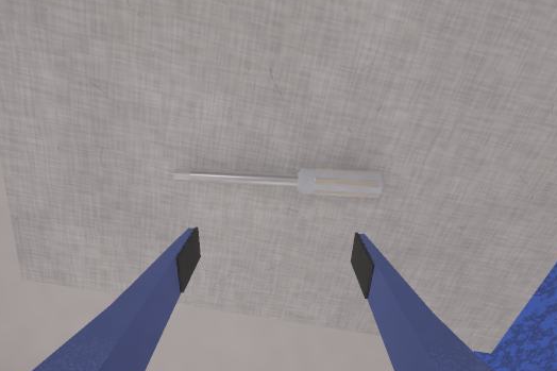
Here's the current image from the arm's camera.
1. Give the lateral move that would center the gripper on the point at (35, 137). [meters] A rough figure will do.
left 0.15 meters
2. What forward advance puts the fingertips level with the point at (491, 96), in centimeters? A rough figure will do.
6 centimeters
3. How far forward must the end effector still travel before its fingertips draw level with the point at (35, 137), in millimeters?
62 millimeters
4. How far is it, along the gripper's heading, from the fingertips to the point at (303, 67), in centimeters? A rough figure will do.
6 centimeters
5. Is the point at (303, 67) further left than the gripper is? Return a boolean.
false
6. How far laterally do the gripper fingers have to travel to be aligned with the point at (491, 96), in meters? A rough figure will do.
right 0.12 meters
